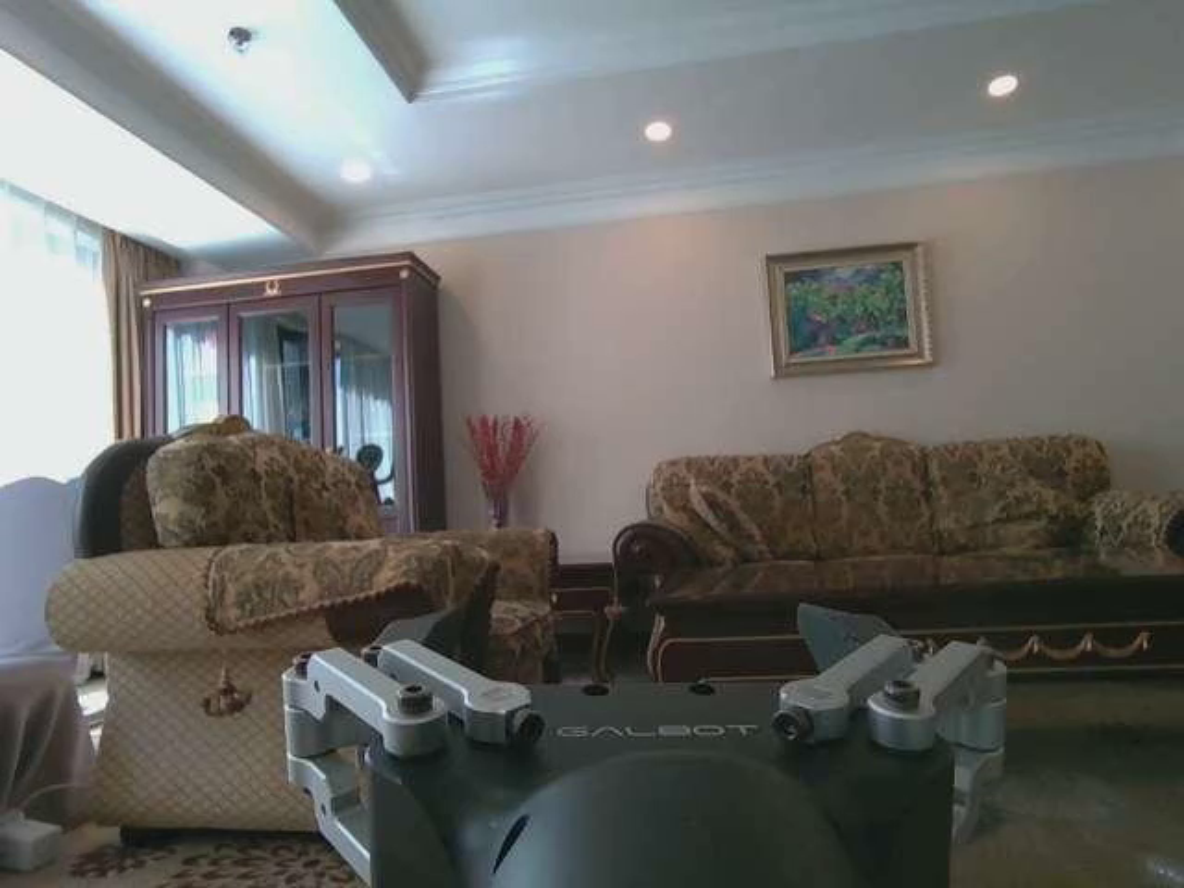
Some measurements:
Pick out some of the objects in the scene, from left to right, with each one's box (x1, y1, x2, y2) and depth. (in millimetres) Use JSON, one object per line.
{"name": "patterned rug", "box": [0, 679, 1184, 888], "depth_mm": 1645}
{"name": "floral patterned sofa", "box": [46, 420, 555, 831], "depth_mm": 1555}
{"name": "beige curtain", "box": [102, 229, 179, 438], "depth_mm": 3850}
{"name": "floral cushion", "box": [146, 433, 381, 548], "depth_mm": 1672}
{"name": "floral cushion", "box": [205, 538, 496, 635], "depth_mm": 1473}
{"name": "vase with red flowers", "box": [464, 414, 540, 529], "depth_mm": 3776}
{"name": "floral cushion", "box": [485, 599, 555, 684], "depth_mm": 1865}
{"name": "wooden side table", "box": [551, 564, 618, 683], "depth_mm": 2963}
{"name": "floral patterned sofa", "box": [614, 433, 1184, 681], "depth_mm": 2797}
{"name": "floral cushion", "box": [648, 455, 818, 564], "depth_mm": 3350}
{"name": "dark wooden coffee table", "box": [651, 557, 1184, 681], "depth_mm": 1538}
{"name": "framed painting", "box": [766, 242, 934, 377], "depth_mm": 3657}
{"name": "floral cushion", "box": [808, 433, 936, 559], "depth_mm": 3298}
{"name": "floral cushion", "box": [925, 435, 1110, 553], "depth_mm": 3039}
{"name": "floral cushion", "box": [1090, 490, 1184, 555], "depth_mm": 2762}

